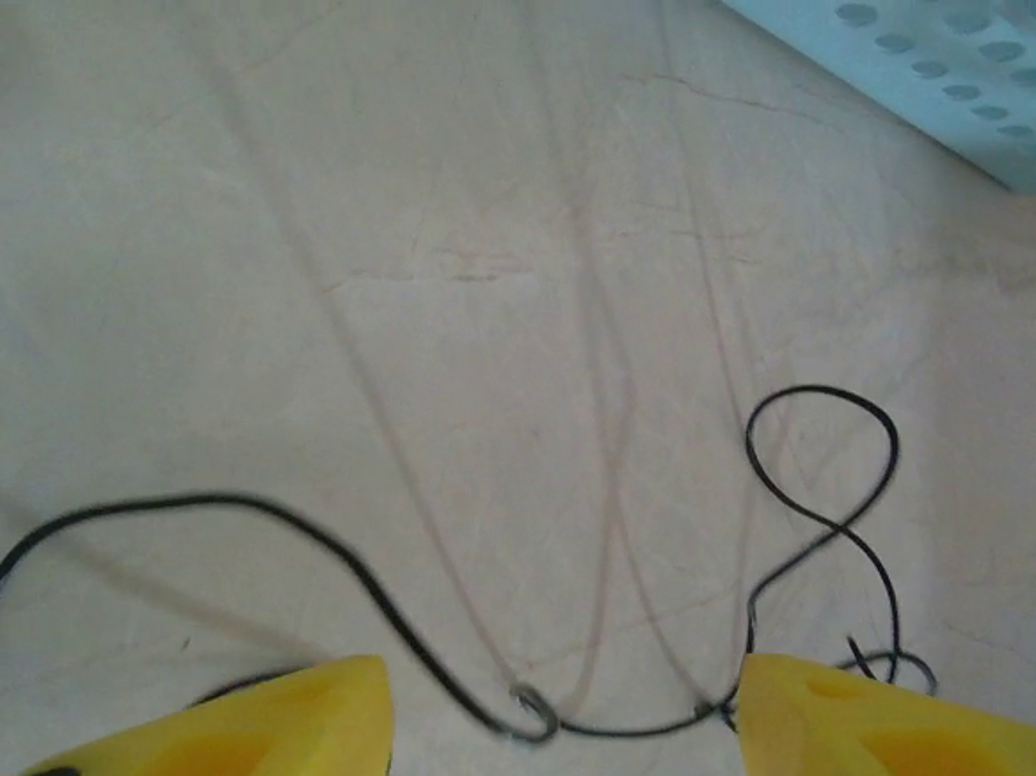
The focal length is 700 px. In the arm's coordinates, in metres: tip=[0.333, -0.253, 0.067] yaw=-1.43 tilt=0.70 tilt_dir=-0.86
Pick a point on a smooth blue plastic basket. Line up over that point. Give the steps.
Smooth blue plastic basket: pixel (1017, 84)
Where the gripper would land: (420, 600)
Offset right in the image ≈ 0.127 m
Offset up in the image ≈ 0.106 m
Image right, in the arm's axes = (cos(yaw), sin(yaw)) = (cos(-1.43), sin(-1.43)) = (0.140, -0.990)
Image up, in the arm's axes = (-sin(yaw), cos(yaw)) = (0.990, 0.140)
Move = offset right × image right + offset up × image up = 0.127 × (0.140, -0.990) + 0.106 × (0.990, 0.140) = (0.123, -0.111) m
Target = tip + move = (0.333, -0.253) + (0.123, -0.111) = (0.456, -0.364) m
Length of the move = √(0.123² + (-0.111)²) = 0.166 m
Lined up already (within 0.02 m)? 0.166 ≥ 0.02, so no
